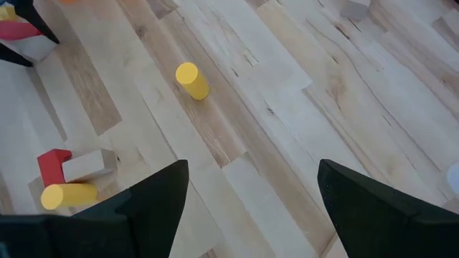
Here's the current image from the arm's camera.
If x runs from the photo's left edge rightward, is the yellow cylinder seen at 190,78's x minus the red block seen at 51,160's x negative?
No
In a y-up frame laid over the photo, is the y component of the offset vector from the yellow cylinder seen at 190,78 toward the red block seen at 51,160 negative or positive?
Negative
A curtain drawn across the picture starting from the right side would cover which first, the yellow cylinder seen at 190,78 or the red block seen at 51,160?
The yellow cylinder
If y increases upward from the bottom of the image, is the y of the red block seen at 51,160 minus the y of the yellow cylinder seen at 190,78 positive or negative?
Negative
